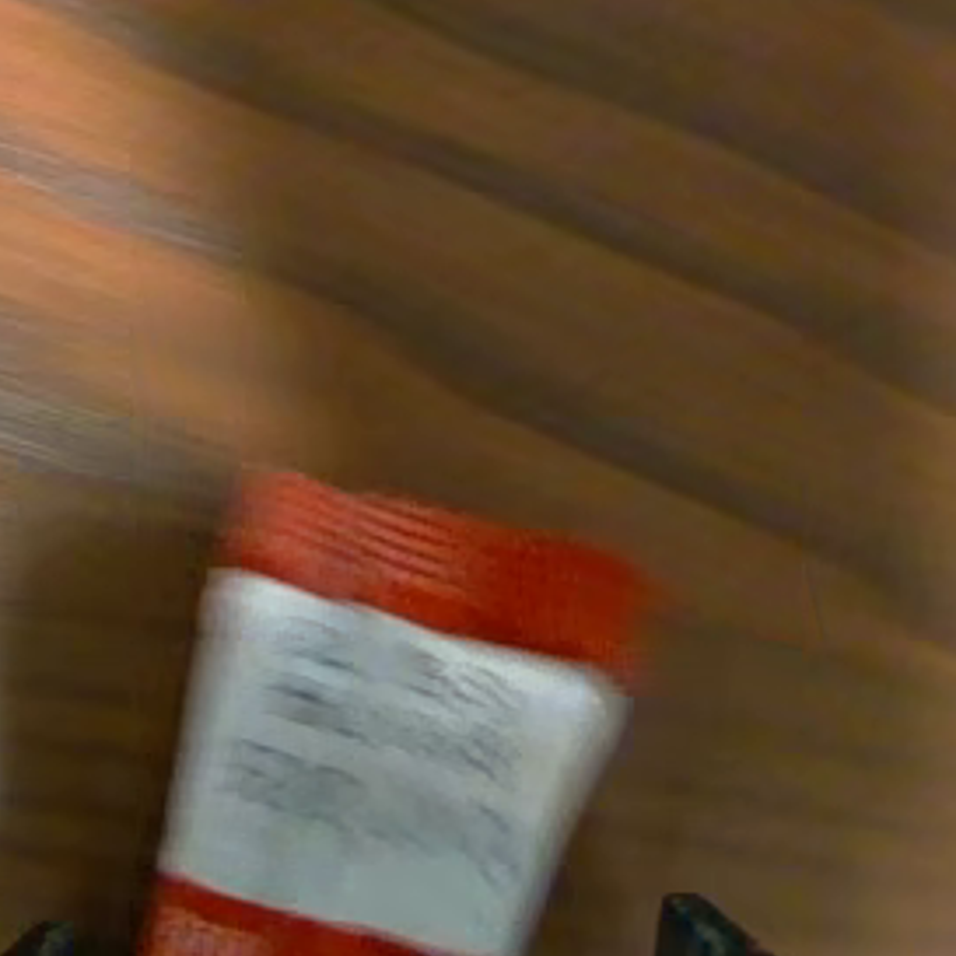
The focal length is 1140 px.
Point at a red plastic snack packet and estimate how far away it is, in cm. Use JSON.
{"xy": [418, 632], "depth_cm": 8.8}
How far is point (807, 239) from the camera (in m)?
0.103
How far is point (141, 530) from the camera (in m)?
0.097
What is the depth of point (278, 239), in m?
0.097
